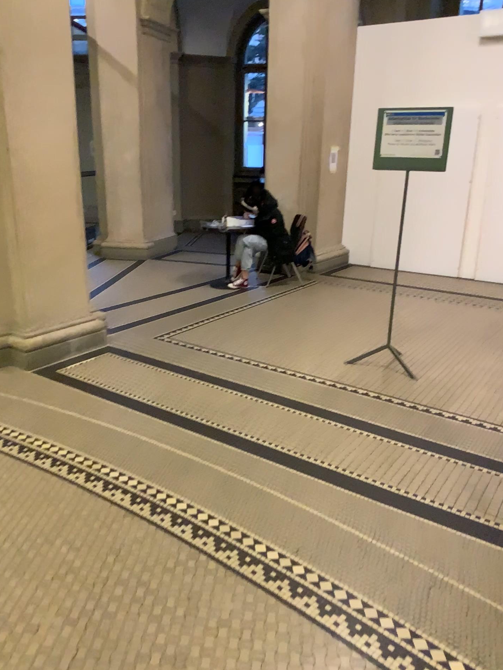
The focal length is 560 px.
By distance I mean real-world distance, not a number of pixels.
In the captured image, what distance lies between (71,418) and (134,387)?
21.4 inches

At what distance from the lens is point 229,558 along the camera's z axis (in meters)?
2.18

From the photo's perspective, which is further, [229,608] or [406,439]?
[406,439]

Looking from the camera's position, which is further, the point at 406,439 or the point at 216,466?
the point at 406,439

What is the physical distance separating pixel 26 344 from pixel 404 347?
2.96 metres

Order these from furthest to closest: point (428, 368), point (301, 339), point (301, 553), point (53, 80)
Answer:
point (301, 339)
point (428, 368)
point (53, 80)
point (301, 553)

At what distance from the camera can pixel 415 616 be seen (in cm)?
194

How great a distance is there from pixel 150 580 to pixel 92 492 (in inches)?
25.8

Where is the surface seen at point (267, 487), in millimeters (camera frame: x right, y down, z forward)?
(73, 723, 2669)

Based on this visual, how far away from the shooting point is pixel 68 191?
4068mm

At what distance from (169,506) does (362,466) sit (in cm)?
100

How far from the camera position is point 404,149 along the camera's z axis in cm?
376

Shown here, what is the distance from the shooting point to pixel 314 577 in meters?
2.10

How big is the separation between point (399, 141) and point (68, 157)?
7.63ft

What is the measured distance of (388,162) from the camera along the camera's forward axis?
385 cm

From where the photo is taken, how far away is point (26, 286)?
3.99 metres

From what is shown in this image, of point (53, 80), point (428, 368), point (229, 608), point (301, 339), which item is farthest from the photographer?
point (301, 339)

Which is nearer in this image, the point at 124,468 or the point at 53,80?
the point at 124,468

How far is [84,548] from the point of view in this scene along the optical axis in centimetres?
223

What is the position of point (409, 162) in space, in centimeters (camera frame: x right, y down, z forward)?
(106, -116, 376)

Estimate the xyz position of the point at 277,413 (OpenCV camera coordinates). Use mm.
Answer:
(159, 479, 3428)

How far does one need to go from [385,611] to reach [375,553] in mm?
301

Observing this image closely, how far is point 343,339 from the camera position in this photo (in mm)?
4765
